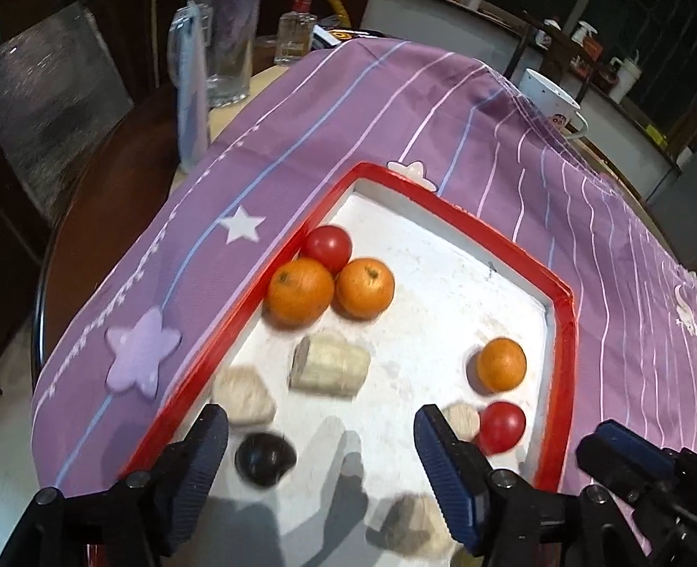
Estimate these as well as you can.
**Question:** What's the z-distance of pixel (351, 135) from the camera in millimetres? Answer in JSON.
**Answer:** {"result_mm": 299}

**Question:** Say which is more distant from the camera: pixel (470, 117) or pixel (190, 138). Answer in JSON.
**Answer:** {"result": "pixel (470, 117)"}

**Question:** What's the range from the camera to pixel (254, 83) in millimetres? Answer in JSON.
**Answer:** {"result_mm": 403}

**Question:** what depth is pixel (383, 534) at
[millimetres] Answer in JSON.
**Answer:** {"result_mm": 138}

